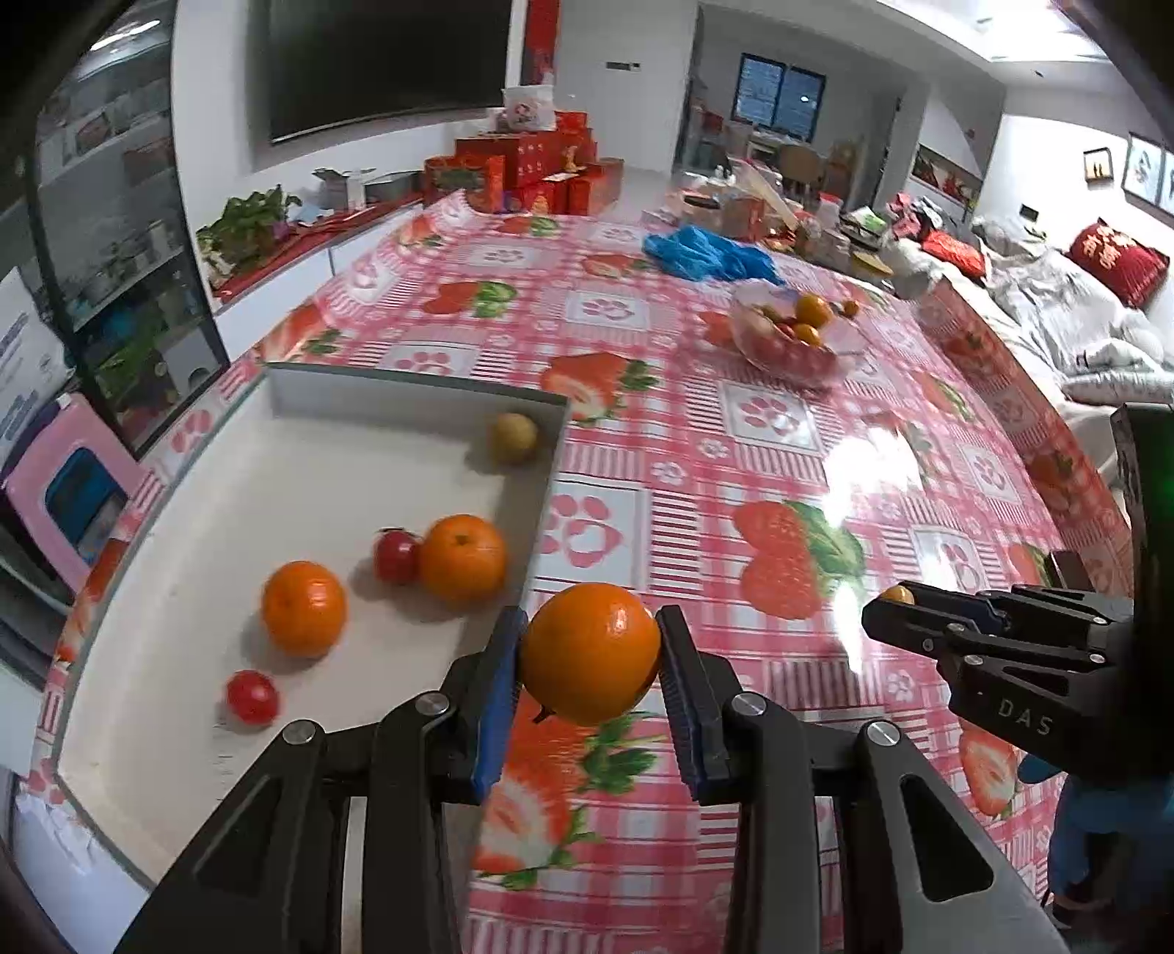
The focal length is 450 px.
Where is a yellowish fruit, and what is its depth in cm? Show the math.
Position in the image: (514, 439)
Edges: (514, 465), (517, 413)
Size in pixels = √((517 - 514)² + (465 - 413)²) = 52 px
True size ≈ 2.8 cm
Distance from the camera = focal length × true size / size in pixels = 450 × 2.8 / 52 = 24.2 cm
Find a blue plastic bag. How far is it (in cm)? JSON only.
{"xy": [705, 254], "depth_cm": 45.9}
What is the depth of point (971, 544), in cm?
24.4
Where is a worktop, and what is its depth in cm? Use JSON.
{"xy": [734, 456], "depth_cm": 27.2}
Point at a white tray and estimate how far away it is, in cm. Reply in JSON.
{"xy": [412, 386], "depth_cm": 24.0}
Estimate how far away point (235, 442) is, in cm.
21.5
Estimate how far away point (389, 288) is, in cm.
37.7
